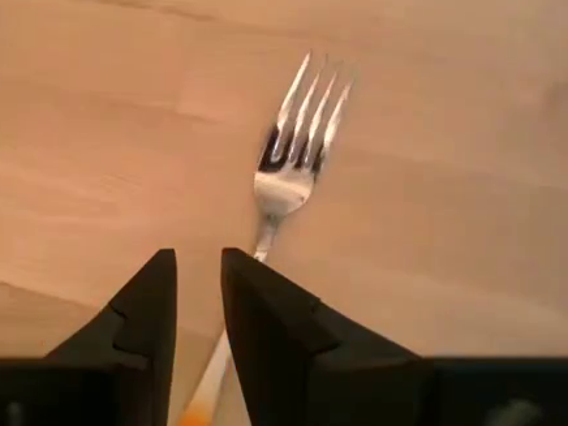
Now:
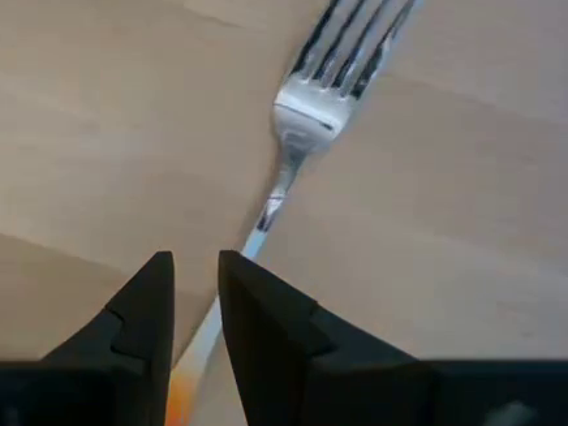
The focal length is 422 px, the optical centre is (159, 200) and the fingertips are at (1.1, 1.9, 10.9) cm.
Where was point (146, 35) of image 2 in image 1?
[149, 136]
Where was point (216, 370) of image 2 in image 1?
[227, 402]
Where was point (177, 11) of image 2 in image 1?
[171, 116]
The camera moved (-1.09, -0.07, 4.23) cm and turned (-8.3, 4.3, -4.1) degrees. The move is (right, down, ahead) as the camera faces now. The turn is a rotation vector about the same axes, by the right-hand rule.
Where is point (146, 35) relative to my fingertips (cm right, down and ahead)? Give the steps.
Same point in image 1: (149, 136)
Lens distortion: small
With the camera's turn undone = (149, 136) rotated by (8.3, -4.3, 4.1) degrees = (123, 69)
Parallax in y = 69 - 35 = 34 px
Pixels from centre = 69 - 200 = -131 px
Depth = (focal length * move down - pixels from centre * move ahead) / parallax = (422 * (-0.07) - (-131) * 4.23) / 34 = (-29.54 - (-554.13)) / 34 = 524.59 / 34 = 15.4 cm
Right of the camera = (x - centre x) * depth / focal length = (146 - 159) * 15.4 / 422 = -0.5 cm
Down from the camera = (y - centre y) * depth / focal length = (35 - 200) * 15.4 / 422 = -6.0 cm
From the fingertips = (right, down, depth) - fingertips = (-0.5, -6.0, 15.4) - (1.1, 1.9, 10.9) = (-1.6, -7.9, 4.5) cm
Between the fingers? no
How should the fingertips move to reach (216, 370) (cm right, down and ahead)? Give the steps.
Same point in image 1: (227, 402)
Lens distortion: small
With the camera's turn undone = (227, 402) rotated by (8.3, -4.3, 4.1) degrees = (180, 333)
Parallax in y = 333 - 370 = -37 px
Pixels from centre = 333 - 200 = 133 px
Depth = (focal length * move down - pixels from centre * move ahead) / parallax = (422 * (-0.07) - 133 * 4.23) / (-37) = (-29.54 - 562.59) / (-37) = -592.13 / (-37) = 16.0 cm
Right of the camera = (x - centre x) * depth / focal length = (216 - 159) * 16.0 / 422 = 2.2 cm
Down from the camera = (y - centre y) * depth / focal length = (370 - 200) * 16.0 / 422 = 6.4 cm
From the fingertips = (right, down, depth) - fingertips = (2.2, 6.4, 16.0) - (1.1, 1.9, 10.9) = (1.1, 4.5, 5.1) cm
Between the fingers? no
